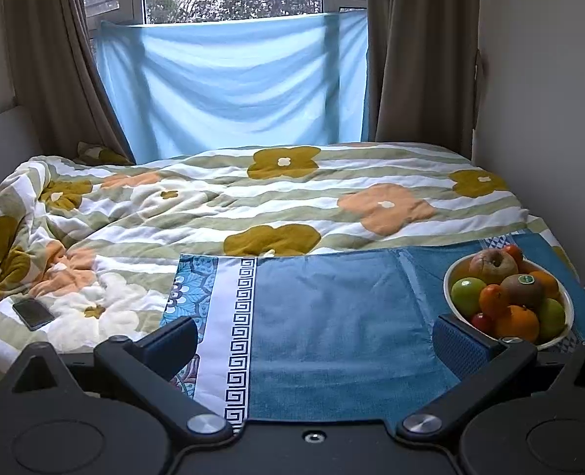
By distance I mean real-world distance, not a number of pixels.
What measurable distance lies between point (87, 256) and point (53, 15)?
1200mm

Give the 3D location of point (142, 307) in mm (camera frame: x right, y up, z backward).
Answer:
(-347, -161, -785)

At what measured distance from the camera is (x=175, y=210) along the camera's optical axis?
1.14 meters

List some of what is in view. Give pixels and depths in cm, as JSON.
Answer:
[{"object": "duvet", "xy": [223, 200], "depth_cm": 120.4}, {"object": "phone", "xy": [33, 314], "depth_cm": 74.8}]

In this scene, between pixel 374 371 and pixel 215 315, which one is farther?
pixel 215 315

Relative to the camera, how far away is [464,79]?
145.4cm

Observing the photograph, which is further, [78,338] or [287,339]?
[78,338]

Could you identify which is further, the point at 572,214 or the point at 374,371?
the point at 572,214

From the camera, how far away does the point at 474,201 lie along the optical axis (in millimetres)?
1079

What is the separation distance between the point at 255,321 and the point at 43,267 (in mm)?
786

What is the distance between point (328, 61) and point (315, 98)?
200 millimetres

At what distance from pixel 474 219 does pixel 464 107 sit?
81.0 cm

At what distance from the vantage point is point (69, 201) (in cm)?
113.3

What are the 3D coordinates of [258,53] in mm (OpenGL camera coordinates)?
(-168, 865, -1566)

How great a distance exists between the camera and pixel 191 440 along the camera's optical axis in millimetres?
59

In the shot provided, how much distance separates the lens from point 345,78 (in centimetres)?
166.4

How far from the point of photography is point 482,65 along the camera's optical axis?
1.37 metres

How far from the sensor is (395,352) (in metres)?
0.42
